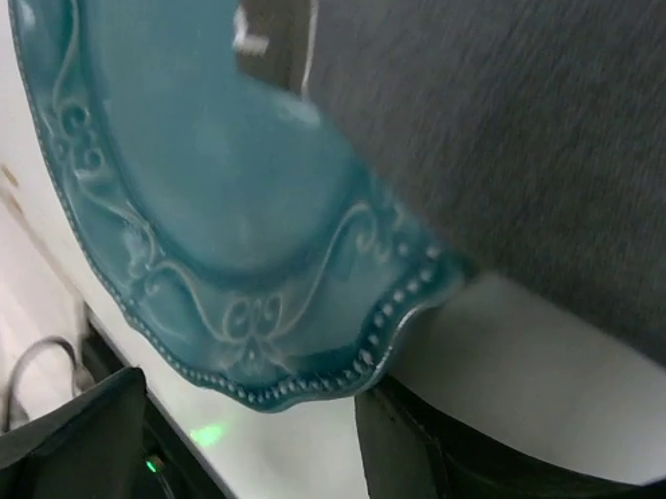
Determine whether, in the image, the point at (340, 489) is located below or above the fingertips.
In the image, the point at (340, 489) is below the fingertips.
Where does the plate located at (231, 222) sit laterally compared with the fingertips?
0.006 meters left to line up with the plate.
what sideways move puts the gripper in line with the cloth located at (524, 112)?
0.045 meters right to line up with the cloth.
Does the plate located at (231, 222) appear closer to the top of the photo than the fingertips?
Yes.
